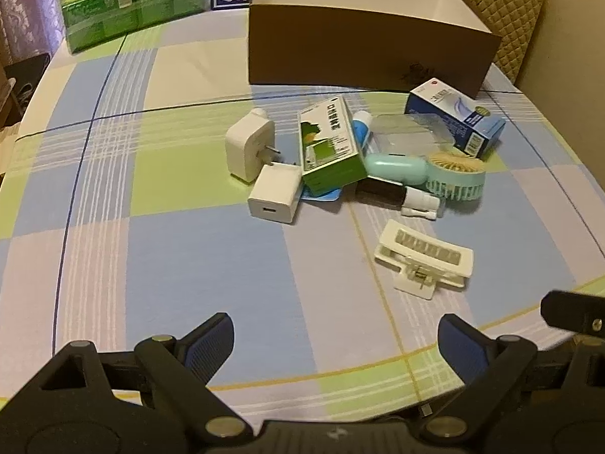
What's the minimum gripper opening that fits around the white charger at [249, 139]? 6.1 cm.
What's the depth to the white charger at [249, 139]? 33.6 cm.
